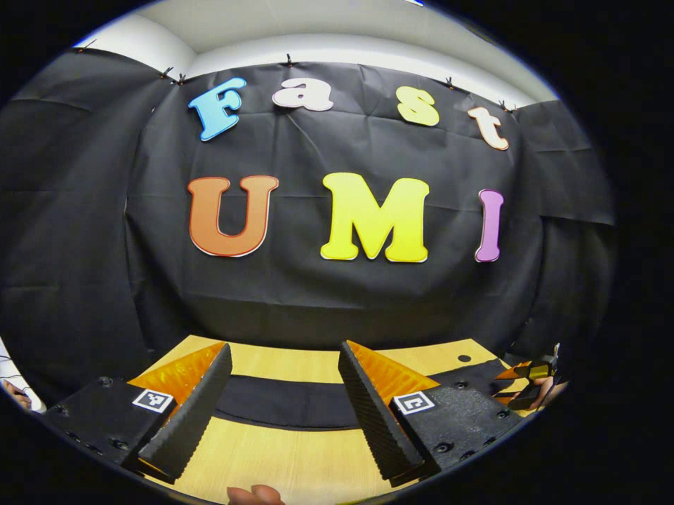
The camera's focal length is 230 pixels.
Prompt: Is the jeans at (286, 403) nearer the camera than the point at (431, 355) is?
Response: yes

Prompt: If I drew a straight line from the jeans at (286, 403) to the point at (439, 347), how long would it be (centimetres)?
Response: 58.0 centimeters

Prompt: Work out how far the point at (161, 142) is from the camera's viewpoint. Use centimetres.
Response: 59.7 centimeters

Prompt: The point at (439, 347) is how far from the camera (centimetres)?
Response: 70.6 centimeters

